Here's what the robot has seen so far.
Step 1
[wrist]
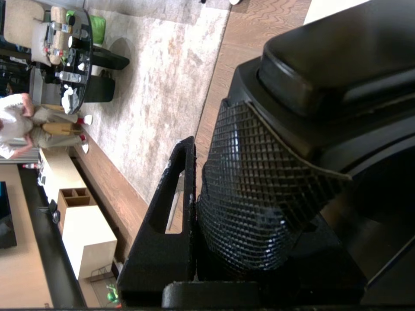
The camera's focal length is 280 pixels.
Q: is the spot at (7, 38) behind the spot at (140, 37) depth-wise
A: Yes.
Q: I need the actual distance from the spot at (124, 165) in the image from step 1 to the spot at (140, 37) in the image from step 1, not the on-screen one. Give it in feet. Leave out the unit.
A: 4.0
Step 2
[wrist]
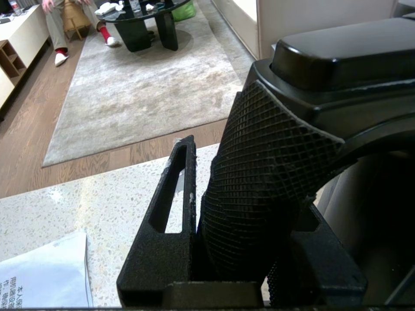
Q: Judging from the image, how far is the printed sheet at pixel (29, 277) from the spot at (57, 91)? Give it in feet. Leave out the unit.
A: 8.9
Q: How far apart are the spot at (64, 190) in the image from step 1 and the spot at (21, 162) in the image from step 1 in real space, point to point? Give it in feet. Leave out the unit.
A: 4.4
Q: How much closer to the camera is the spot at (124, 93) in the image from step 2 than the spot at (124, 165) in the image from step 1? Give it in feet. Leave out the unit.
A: 1.5
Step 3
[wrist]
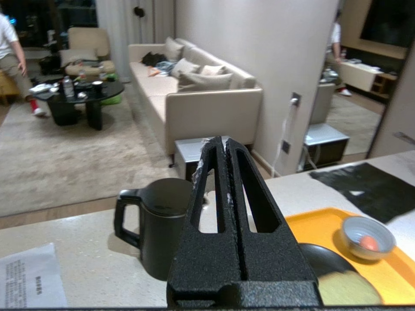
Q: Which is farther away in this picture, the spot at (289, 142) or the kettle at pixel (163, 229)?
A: spot at (289, 142)
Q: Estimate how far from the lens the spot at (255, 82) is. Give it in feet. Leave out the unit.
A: 8.3
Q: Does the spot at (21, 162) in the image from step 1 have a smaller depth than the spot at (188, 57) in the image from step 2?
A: No.
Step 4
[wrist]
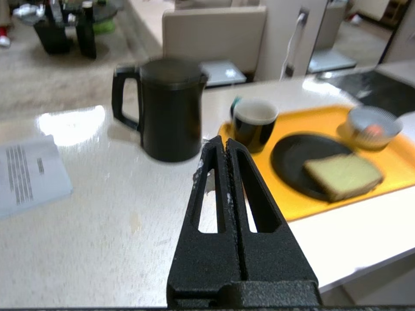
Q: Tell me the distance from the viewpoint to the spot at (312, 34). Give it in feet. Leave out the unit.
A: 6.3
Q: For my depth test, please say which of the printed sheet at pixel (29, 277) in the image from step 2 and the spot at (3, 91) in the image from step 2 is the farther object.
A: spot at (3, 91) in the image from step 2
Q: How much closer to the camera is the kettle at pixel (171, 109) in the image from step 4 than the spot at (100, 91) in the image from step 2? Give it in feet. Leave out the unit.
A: 6.2
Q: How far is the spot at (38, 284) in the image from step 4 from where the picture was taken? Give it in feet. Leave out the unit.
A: 1.3
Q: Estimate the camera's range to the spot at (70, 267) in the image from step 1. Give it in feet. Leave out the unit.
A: 8.8
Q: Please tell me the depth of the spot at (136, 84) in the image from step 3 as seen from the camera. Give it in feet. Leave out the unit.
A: 11.4
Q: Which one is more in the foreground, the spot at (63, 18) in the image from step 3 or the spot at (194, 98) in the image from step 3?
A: spot at (194, 98) in the image from step 3
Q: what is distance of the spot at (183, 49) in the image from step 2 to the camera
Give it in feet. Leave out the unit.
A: 9.0
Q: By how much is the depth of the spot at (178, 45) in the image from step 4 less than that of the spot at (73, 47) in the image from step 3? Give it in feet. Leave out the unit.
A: 6.2
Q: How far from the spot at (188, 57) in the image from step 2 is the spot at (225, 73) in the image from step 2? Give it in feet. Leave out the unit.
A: 1.7
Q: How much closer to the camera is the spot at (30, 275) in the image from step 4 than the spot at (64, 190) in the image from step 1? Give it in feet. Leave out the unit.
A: 8.7
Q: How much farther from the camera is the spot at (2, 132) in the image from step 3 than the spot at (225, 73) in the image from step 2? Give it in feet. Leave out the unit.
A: 2.2
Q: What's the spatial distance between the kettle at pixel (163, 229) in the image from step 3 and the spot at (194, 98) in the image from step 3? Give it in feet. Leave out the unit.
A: 6.0
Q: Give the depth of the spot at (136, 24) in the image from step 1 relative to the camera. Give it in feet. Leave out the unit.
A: 8.6
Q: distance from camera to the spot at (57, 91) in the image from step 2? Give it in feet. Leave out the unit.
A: 8.4
